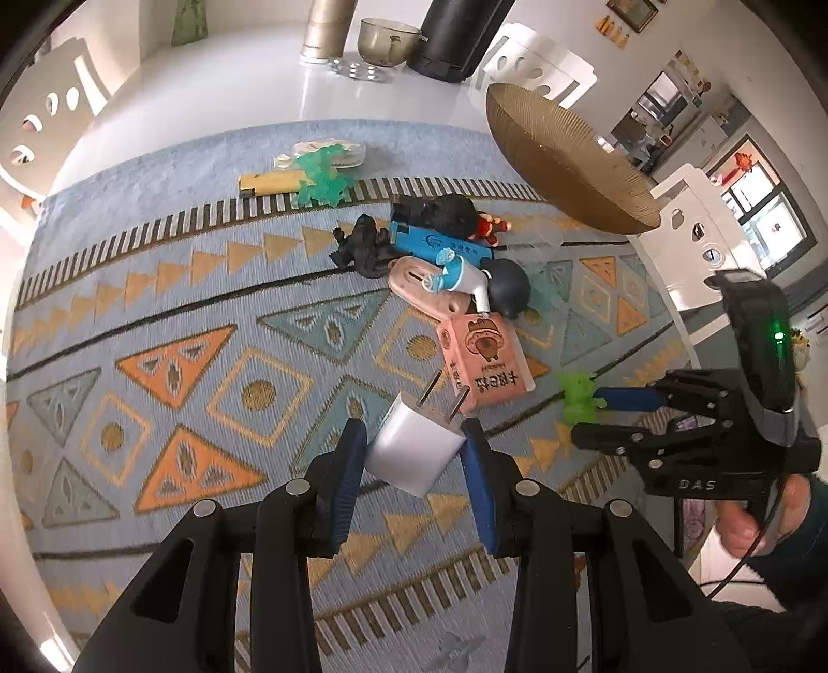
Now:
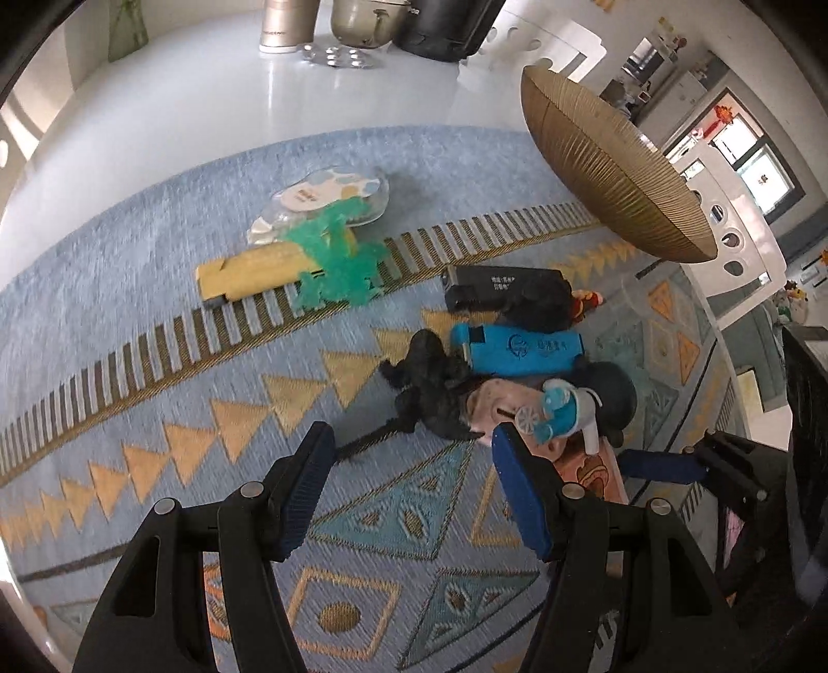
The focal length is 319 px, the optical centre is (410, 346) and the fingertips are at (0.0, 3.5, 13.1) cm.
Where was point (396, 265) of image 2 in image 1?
[362, 192]
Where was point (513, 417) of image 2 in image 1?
[421, 279]
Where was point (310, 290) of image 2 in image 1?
[304, 193]
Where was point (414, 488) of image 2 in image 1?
[340, 310]
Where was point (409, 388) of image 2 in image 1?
[348, 244]
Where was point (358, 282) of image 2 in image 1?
[334, 192]
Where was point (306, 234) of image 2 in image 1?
[306, 159]
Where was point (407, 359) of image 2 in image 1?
[352, 232]
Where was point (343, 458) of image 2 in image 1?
[298, 281]
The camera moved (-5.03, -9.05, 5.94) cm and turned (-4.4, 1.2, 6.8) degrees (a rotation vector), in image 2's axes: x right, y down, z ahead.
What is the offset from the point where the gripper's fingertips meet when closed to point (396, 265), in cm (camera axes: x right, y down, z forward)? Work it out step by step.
In image 1: (362, 192)
Lens distortion: too large to triangulate
Estimated depth: about 15.9 cm
Right of the camera = (x - centre x) * depth / focal length = (396 - 410) * 15.9 / 319 = -0.7 cm
Down from the camera = (y - centre y) * depth / focal length = (265 - 346) * 15.9 / 319 = -4.0 cm
From the fingertips = (right, down, depth) - fingertips = (-0.7, -4.0, 15.9) - (0.0, 3.5, 13.1) = (-0.7, -7.5, 2.8) cm
Between the fingers? no
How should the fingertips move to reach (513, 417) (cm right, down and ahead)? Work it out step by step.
In image 1: (421, 279)
Lens distortion: small
Corrected for the turn = (421, 279) rotated by (4.4, -1.2, -6.8) degrees = (405, 253)
Shift in y = 253 - 417 = -164 px
Pixels from centre = 253 - 346 = -93 px
Depth = (focal length * move down - pixels from centre * move ahead) / shift = (319 * (-9.05) - (-93) * 5.94) / (-164) = (-2886.95 - (-552.42)) / (-164) = -2334.53 / (-164) = 14.2 cm
Right of the camera: about 4.9 cm
Down from the camera: about 3.4 cm
From the fingertips = (right, down, depth) - fingertips = (4.9, 3.4, 14.2) - (0.0, 3.5, 13.1) = (4.9, -0.1, 1.1) cm
Between the fingers? maybe
